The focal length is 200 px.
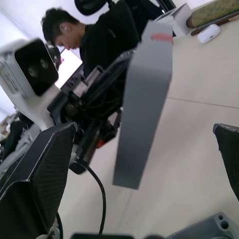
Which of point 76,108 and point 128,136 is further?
point 76,108

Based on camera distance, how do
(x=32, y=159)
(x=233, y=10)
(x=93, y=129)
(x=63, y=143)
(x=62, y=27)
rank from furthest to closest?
(x=62, y=27) → (x=233, y=10) → (x=93, y=129) → (x=63, y=143) → (x=32, y=159)

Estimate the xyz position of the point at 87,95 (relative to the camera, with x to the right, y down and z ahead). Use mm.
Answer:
(-26, -20, 162)

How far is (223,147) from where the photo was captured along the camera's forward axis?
0.09 metres

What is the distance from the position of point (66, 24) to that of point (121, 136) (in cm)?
115.8

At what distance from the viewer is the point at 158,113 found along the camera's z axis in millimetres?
86

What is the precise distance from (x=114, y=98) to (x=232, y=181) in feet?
0.33

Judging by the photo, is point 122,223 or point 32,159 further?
point 122,223

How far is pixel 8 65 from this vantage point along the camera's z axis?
14.7 cm

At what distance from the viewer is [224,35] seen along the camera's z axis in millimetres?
453

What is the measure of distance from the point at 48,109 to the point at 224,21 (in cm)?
51.5

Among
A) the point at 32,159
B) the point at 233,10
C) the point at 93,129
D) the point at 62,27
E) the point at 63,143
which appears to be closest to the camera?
the point at 32,159

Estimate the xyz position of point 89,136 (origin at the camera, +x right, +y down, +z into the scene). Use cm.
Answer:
(-2.4, 1.3, 15.7)

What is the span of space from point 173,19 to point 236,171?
0.66 metres

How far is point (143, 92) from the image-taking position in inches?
3.17

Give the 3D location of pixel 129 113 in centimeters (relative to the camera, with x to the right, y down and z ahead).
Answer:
(0.4, -0.2, 8.8)

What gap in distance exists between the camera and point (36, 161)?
0.06m

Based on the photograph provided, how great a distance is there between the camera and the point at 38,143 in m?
0.07

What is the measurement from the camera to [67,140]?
91 mm

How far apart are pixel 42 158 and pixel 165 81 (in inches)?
2.10

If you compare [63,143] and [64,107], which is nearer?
[63,143]

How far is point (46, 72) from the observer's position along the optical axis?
0.17 m

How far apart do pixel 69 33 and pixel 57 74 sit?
41.11 inches
